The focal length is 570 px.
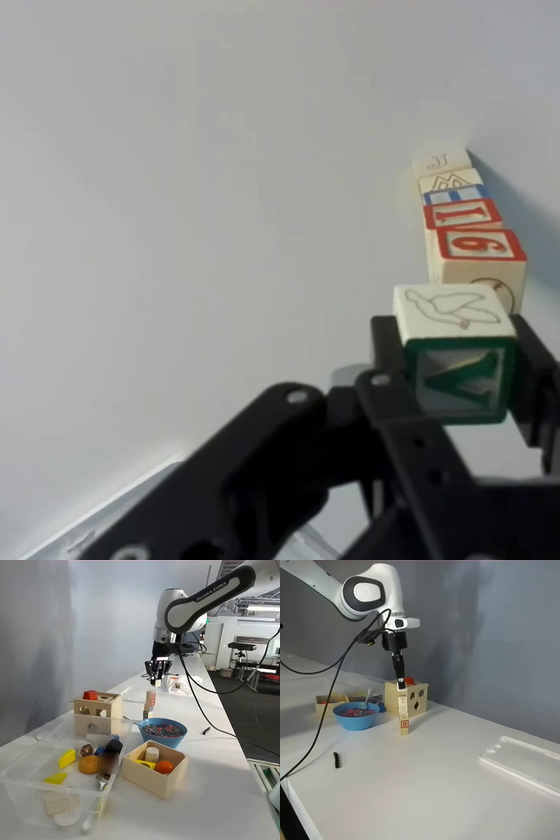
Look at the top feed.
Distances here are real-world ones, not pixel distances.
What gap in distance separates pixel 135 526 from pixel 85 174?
0.304 meters

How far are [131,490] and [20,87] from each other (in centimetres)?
32.3

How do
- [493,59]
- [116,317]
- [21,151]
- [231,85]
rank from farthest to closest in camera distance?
[116,317] > [21,151] > [231,85] > [493,59]

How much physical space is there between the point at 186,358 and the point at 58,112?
18.2 cm

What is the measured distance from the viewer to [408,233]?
34.8 centimetres

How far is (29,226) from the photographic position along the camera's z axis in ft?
1.260

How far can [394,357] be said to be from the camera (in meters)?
0.138

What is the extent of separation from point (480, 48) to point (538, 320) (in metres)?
0.181

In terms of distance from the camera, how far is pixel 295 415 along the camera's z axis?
11.2 centimetres

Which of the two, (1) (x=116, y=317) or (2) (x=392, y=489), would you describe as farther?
(1) (x=116, y=317)

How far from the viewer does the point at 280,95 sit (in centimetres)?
31.8

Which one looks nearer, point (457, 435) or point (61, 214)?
point (61, 214)

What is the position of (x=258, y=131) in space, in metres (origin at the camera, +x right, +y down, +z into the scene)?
(-0.012, -0.085, 0.330)

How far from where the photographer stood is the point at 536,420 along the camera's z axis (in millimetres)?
130

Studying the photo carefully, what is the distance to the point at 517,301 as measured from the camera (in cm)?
19.3

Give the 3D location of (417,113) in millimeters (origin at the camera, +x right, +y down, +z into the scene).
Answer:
(77, -93, 311)

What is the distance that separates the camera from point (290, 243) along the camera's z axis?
363mm

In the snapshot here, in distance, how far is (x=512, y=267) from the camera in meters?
0.189

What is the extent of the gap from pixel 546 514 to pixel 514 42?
0.270 meters

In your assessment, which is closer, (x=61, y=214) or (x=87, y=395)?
(x=61, y=214)

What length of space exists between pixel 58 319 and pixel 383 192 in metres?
0.244

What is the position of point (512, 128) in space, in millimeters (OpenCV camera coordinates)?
(130, -85, 307)

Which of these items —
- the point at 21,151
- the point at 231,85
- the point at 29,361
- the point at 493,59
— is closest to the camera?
the point at 493,59
